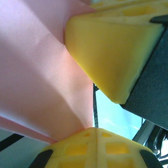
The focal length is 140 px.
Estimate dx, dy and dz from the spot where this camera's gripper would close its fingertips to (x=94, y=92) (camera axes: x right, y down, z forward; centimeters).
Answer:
(0.1, -2.9, 0.0)

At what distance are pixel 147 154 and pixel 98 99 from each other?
0.047m

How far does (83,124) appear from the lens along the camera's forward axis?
3.55 inches

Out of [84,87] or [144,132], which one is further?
[144,132]

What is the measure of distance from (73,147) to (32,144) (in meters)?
0.020

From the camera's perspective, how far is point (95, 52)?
54 mm

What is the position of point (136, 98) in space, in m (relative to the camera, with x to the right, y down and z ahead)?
(0.021, 0.006, 0.053)

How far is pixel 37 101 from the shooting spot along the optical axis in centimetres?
6.2

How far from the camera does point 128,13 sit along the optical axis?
0.051m

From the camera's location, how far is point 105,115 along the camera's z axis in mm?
110

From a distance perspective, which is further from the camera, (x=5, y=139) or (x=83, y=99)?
(x=83, y=99)

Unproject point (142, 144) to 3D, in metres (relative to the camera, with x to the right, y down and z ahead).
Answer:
(0.099, 0.101, 0.225)

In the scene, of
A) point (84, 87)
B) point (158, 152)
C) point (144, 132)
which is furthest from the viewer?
point (158, 152)

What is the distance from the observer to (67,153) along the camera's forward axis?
0.065 m

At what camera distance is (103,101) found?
0.103 metres

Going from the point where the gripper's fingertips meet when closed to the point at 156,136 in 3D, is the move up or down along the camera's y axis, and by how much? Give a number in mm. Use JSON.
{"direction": "down", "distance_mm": 68}

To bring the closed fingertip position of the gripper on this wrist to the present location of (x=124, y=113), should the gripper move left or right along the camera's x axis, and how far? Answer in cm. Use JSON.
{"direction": "right", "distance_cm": 3.4}

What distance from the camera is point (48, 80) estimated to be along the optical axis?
64mm

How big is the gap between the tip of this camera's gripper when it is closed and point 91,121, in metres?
0.009

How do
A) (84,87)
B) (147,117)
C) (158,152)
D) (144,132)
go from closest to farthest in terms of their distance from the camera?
(147,117), (84,87), (144,132), (158,152)

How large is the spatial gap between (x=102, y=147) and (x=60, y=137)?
0.025 metres

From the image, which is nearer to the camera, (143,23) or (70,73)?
(143,23)

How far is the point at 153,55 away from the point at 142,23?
0.033 feet

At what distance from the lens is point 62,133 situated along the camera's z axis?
0.077m

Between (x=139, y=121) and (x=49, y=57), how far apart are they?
0.537 ft

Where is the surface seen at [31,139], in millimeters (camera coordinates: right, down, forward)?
(-24, 25, 64)

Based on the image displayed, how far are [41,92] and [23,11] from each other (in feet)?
0.106
